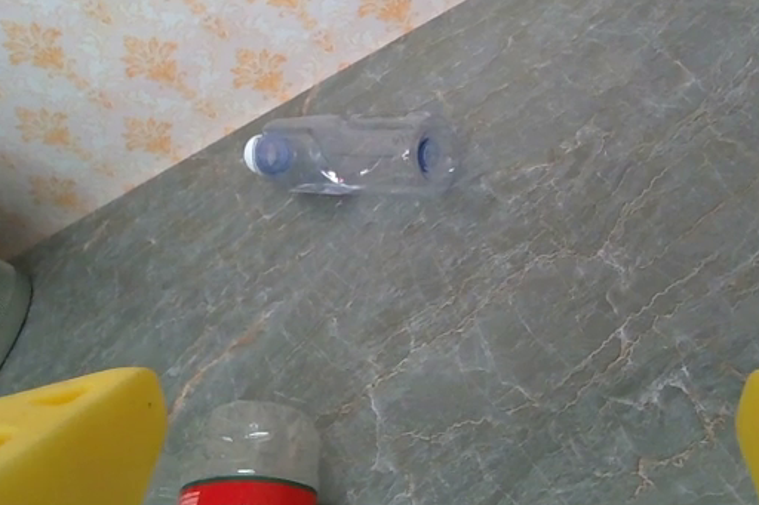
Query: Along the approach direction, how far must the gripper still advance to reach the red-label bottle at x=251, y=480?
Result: 10.3 centimetres forward.
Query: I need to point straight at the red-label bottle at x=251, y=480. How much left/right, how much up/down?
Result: Move 8.9 centimetres to the left and 16.1 centimetres down to align with the red-label bottle at x=251, y=480.
